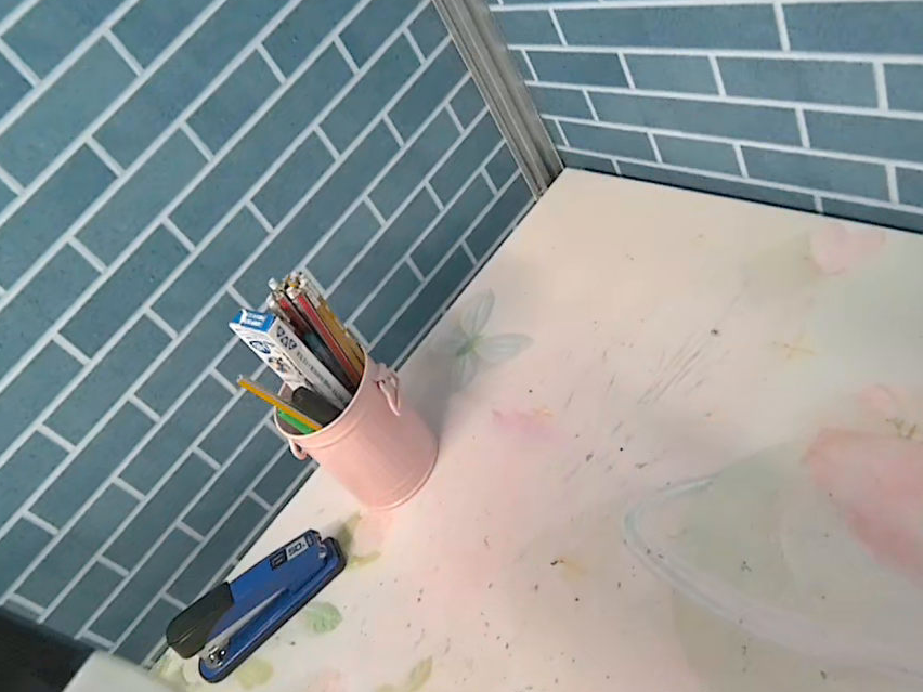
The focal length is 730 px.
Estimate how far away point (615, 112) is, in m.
0.687
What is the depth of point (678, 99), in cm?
61.7
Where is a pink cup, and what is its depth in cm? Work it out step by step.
Pixel: (379, 448)
Endpoints: (325, 470), (412, 411)
Span in the image = sqrt((412 - 325)^2 + (470 - 411)^2) = 105 px
Physical span ≈ 8.5 cm
Depth = focal length * physical span / span in the image = 730 * 8.5 / 105 = 59.1 cm
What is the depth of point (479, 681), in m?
0.509
